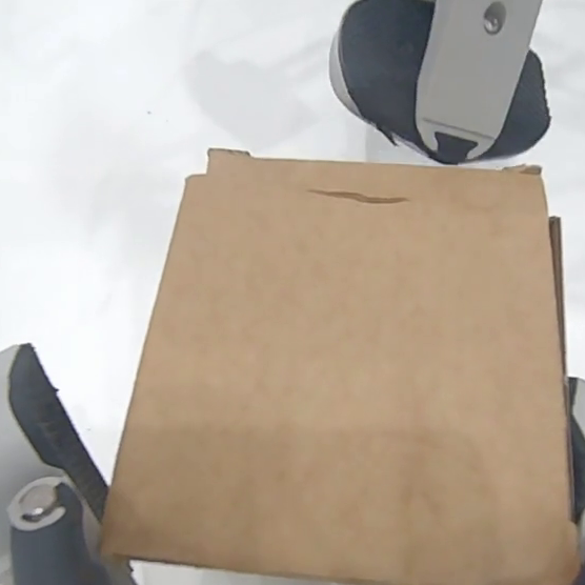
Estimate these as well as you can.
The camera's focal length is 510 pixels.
sensor-to-carton distance (cm):
11
the carton breadth (cm):
8
